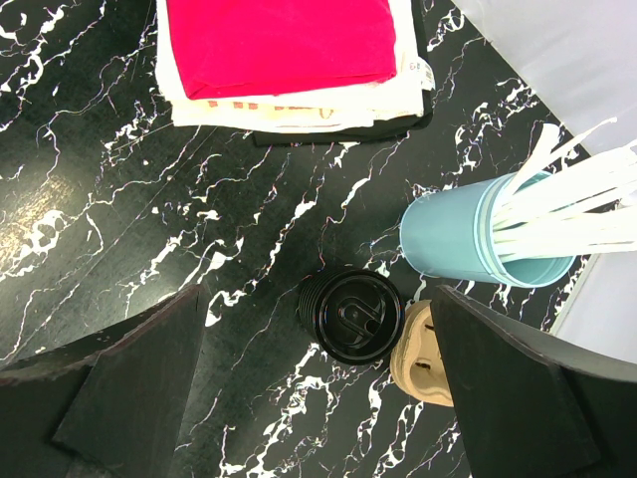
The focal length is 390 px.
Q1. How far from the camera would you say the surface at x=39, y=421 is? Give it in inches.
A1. 2.4in or so.

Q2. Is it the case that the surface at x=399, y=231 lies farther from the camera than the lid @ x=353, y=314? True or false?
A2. true

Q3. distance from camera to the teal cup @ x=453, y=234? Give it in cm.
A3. About 38.1cm.

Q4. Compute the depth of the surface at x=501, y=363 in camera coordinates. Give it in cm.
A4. 9.3cm, roughly.

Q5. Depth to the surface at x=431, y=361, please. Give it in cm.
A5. It's roughly 45.5cm from the lens.

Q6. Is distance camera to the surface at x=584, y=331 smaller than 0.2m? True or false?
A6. false

